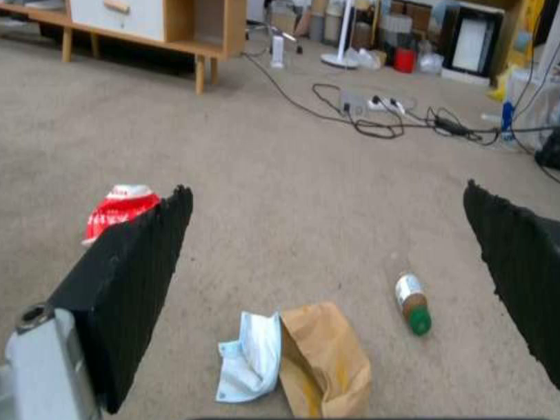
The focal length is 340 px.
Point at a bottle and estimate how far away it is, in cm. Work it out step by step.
Position in the image: (412, 301)
Endpoints: (396, 298), (421, 288)
Span in pixels = √((421 - 396)² + (298 - 288)²) = 27 px
True span ≈ 5.1 cm
Distance = focal length · true span / span in pixels = 340 · 5.1 / 27 = 64.2 cm
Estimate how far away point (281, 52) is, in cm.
237.8
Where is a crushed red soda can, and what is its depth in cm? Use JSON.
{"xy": [129, 201], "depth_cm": 72.3}
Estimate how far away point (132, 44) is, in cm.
202.1
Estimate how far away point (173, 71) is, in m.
1.847
